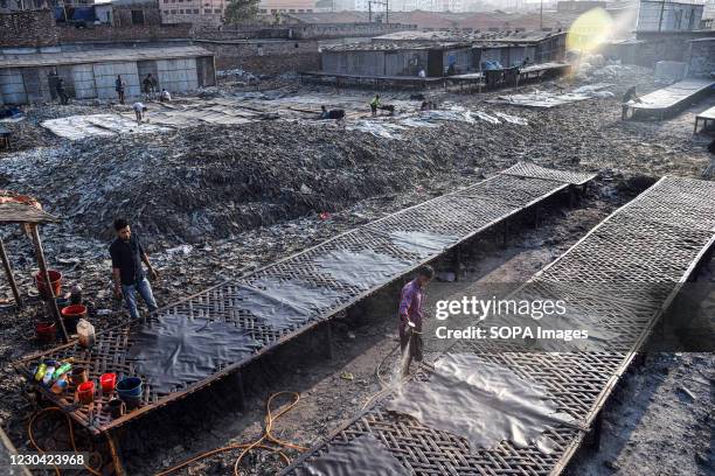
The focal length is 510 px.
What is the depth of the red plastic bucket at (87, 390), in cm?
501.2
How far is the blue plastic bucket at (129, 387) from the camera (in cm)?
510.4
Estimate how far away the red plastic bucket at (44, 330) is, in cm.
666.8
